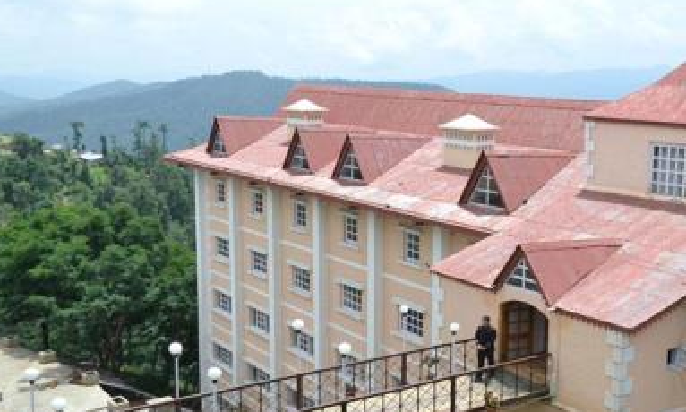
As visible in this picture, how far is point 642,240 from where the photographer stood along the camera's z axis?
2120 cm

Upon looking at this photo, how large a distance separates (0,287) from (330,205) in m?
26.4

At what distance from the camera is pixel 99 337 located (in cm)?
4985

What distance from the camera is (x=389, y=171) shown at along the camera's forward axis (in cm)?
3209

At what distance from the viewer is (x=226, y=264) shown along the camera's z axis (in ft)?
138

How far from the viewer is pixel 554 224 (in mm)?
23726

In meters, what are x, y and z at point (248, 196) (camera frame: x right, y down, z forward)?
(-4.25, -0.45, 39.49)

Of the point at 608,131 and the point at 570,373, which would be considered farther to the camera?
the point at 608,131

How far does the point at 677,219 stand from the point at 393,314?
1284 centimetres

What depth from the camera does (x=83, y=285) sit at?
49.5 metres

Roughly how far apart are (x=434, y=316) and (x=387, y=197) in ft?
24.3

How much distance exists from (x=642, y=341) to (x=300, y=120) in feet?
76.6

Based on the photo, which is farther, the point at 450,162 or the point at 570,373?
the point at 450,162

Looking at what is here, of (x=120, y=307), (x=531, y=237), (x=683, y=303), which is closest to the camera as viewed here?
(x=683, y=303)

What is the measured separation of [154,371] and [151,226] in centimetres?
912

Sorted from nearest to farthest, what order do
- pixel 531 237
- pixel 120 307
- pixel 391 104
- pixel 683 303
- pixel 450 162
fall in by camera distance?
1. pixel 683 303
2. pixel 531 237
3. pixel 450 162
4. pixel 391 104
5. pixel 120 307

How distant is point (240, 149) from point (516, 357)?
21.1 meters

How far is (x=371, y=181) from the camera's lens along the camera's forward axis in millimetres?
31720

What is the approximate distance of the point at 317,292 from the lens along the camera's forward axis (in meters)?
35.0

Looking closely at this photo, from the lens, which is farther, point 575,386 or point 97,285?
point 97,285

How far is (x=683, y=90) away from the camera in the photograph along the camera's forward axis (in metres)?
22.8

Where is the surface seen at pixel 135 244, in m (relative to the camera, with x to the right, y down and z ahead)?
(-12.22, 2.27, 52.37)

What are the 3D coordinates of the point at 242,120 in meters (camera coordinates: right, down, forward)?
(-4.77, -4.09, 41.90)
